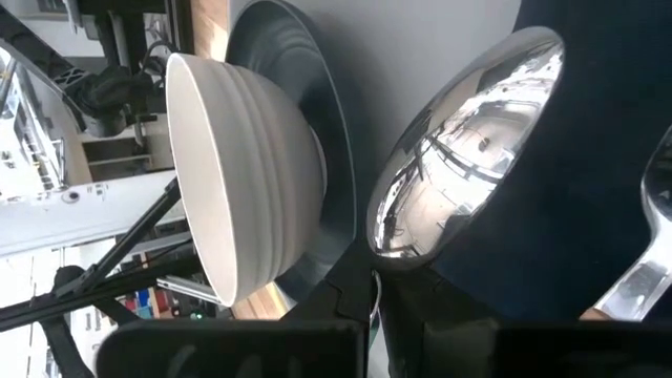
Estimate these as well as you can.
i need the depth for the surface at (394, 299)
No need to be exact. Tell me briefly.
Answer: Roughly 78 millimeters.
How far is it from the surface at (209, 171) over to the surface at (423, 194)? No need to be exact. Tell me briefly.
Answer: Close to 218 millimeters.
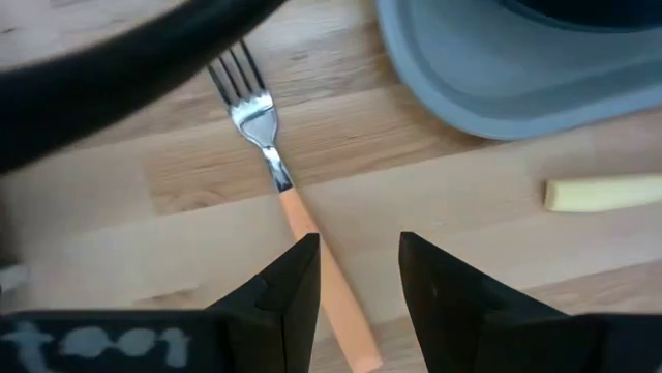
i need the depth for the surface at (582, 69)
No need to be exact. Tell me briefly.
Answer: Roughly 184 millimeters.
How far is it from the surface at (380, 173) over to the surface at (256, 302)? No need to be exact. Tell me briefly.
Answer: Close to 136 millimeters.
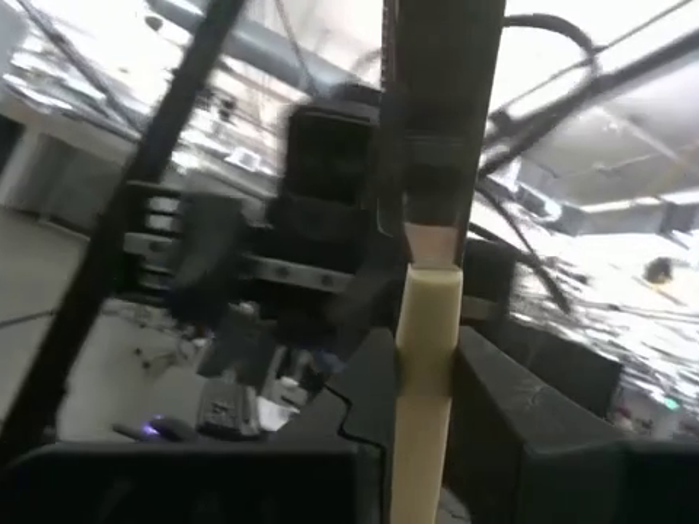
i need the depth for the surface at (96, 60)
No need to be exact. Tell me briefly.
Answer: Roughly 4425 millimeters.
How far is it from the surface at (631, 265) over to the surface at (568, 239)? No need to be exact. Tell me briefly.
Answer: Close to 628 millimeters.
